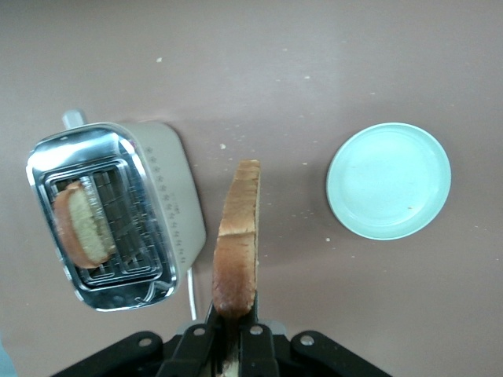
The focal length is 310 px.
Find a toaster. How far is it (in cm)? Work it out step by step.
Position in the image: (134, 166)
Edge pixels: (90, 124), (158, 302)
Apparent size = sqrt((158 - 90)^2 + (302 - 124)^2) = 191 px
Actual size ≈ 24.2 cm
Distance from the camera = focal length * actual size / apparent size = 310 * 24.2 / 191 = 39.3 cm
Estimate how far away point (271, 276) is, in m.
0.582
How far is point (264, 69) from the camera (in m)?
0.497
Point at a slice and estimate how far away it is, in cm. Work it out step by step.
Position in the image: (86, 239)
Edge pixels: (67, 188), (96, 266)
Apparent size = sqrt((96 - 67)^2 + (266 - 188)^2) = 83 px
Actual size ≈ 10.0 cm
Distance from the camera = focal length * actual size / apparent size = 310 * 10.0 / 83 = 37.3 cm
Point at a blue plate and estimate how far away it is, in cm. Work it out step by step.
Position in the image: (388, 180)
Edge pixels: (327, 181), (450, 181)
Apparent size = 450 - 327 = 123 px
Actual size ≈ 19.9 cm
Distance from the camera = focal length * actual size / apparent size = 310 * 19.9 / 123 = 50.2 cm
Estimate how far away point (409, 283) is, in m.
0.563
